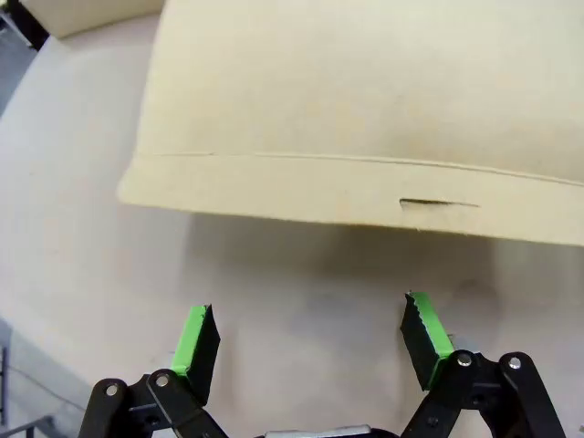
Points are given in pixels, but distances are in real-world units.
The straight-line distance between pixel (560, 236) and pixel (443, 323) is four inches.
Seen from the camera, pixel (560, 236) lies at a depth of three inches.
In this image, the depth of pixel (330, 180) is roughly four inches.
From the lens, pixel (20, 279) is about eight inches away.
